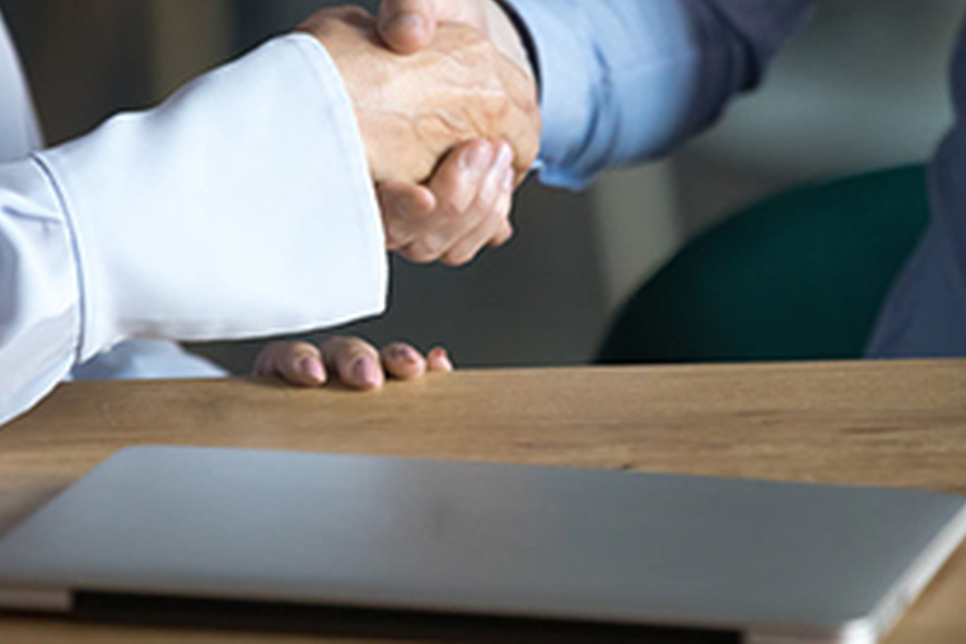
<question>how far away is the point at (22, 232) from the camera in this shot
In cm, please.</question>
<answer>About 99.2 centimetres.</answer>
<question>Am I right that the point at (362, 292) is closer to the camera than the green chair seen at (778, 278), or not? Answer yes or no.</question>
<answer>Yes.</answer>
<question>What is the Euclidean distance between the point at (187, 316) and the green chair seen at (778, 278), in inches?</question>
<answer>About 24.8 inches.</answer>
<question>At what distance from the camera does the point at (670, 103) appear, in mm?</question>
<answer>About 1506 millimetres.</answer>
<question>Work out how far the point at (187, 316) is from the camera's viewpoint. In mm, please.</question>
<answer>About 1033 millimetres.</answer>
